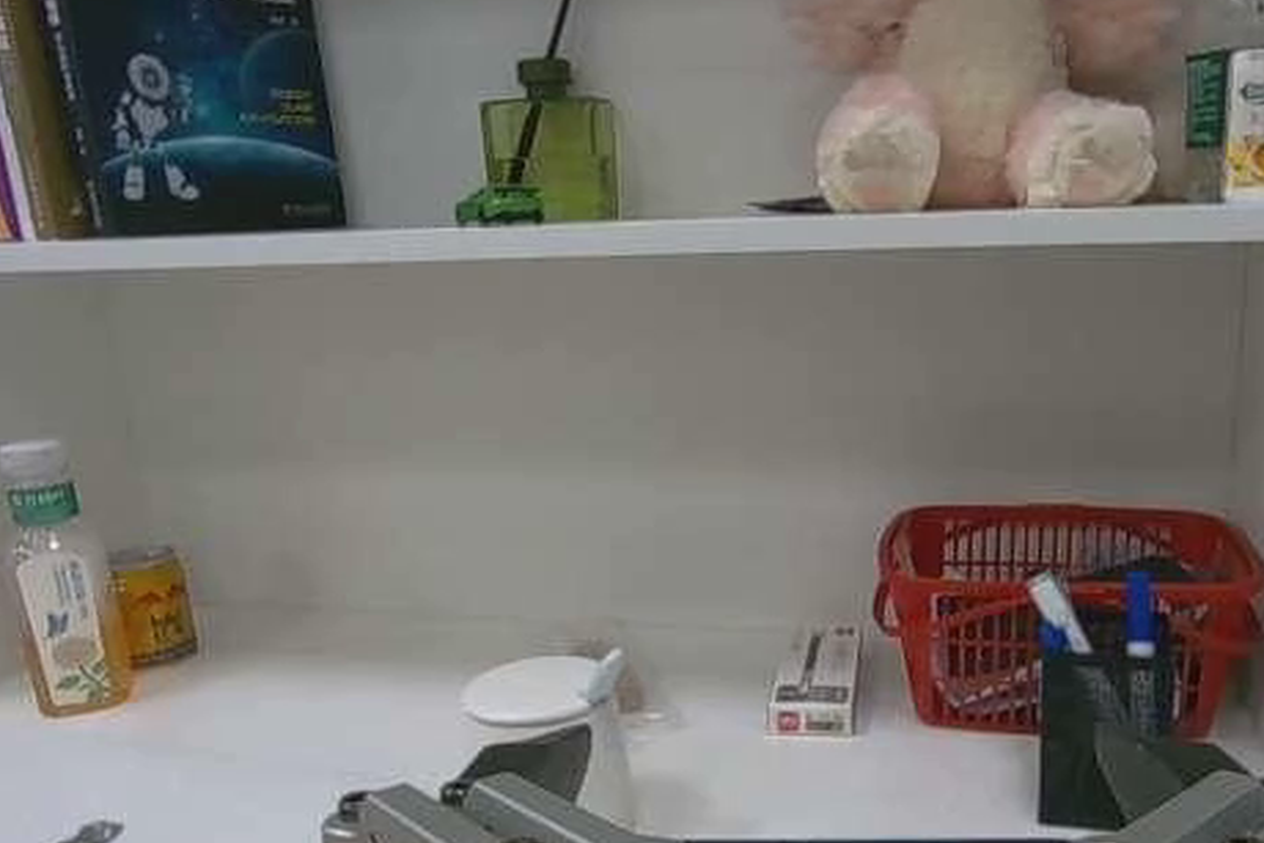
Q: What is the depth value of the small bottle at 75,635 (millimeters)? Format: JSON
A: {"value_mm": 785}
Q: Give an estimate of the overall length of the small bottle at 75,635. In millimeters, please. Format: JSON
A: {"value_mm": 204}
